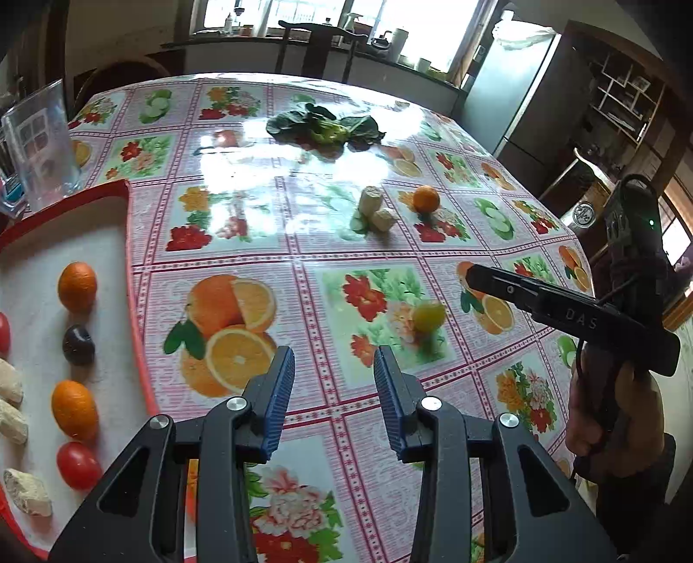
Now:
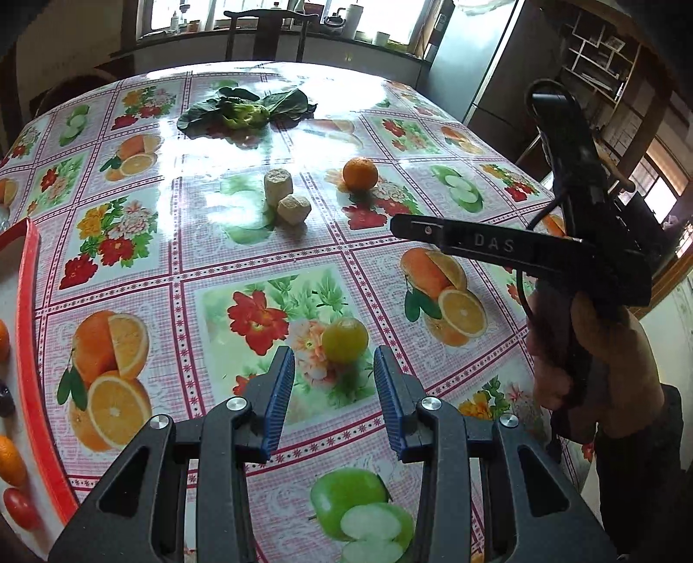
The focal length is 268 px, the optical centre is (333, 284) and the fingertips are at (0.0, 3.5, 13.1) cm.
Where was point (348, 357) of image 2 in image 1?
[429, 329]
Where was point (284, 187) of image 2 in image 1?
[379, 201]
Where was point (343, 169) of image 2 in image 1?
[414, 194]
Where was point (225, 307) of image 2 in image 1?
[340, 285]
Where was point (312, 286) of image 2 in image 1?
[400, 278]
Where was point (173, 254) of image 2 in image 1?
[290, 238]
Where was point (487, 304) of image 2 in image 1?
[514, 309]
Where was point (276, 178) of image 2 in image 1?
[373, 193]
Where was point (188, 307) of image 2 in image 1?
[310, 281]
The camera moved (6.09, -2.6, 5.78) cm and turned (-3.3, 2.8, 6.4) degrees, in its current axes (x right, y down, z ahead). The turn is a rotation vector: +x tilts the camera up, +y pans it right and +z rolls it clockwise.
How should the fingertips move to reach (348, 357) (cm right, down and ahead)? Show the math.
Same point in image 1: (429, 329)
Lens distortion: too large to triangulate
Estimated depth: about 14.1 cm
Right of the camera: about 0.8 cm
Down from the camera: about 4.0 cm
From the fingertips = (right, down, depth) - fingertips = (0.8, 4.0, 14.1) - (0.0, 3.5, 13.1) = (0.8, 0.5, 1.0) cm
Between the fingers? maybe
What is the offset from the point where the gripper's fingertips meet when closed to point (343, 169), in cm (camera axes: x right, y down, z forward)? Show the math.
Same point in image 1: (414, 194)
Lens distortion: too large to triangulate
Estimated depth: about 24.3 cm
Right of the camera: about 1.0 cm
Down from the camera: about -11.1 cm
From the fingertips = (right, down, depth) - fingertips = (1.0, -11.1, 24.3) - (0.0, 3.5, 13.1) = (1.0, -14.6, 11.2) cm
Between the fingers? no
